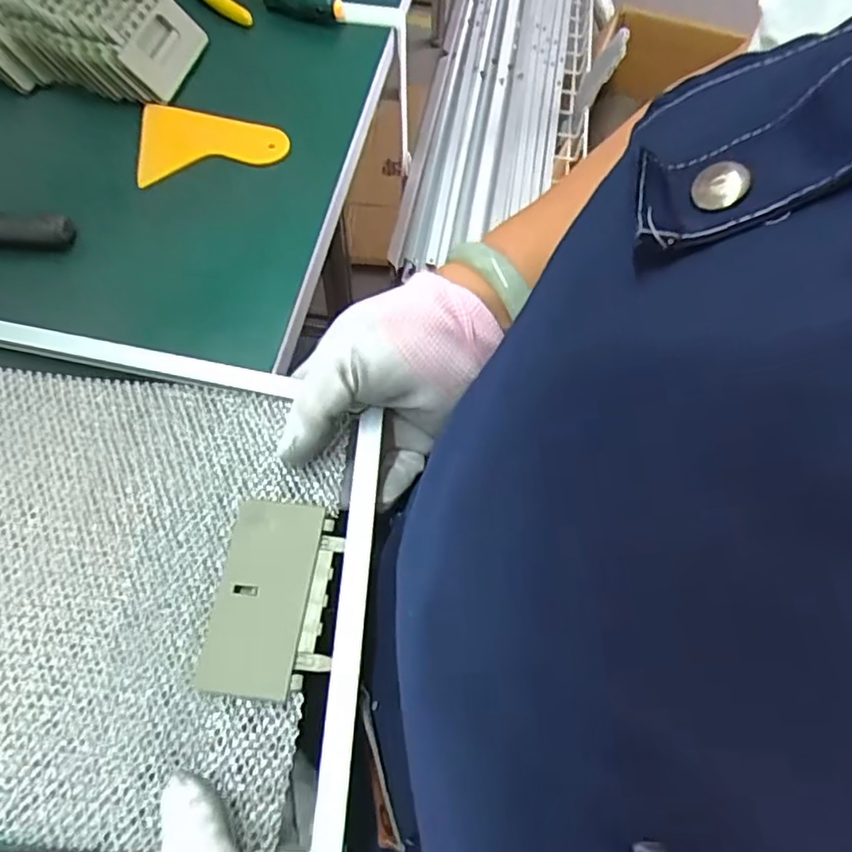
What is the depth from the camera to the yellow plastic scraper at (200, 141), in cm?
44.9
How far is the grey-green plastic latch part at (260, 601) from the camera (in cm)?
28.3
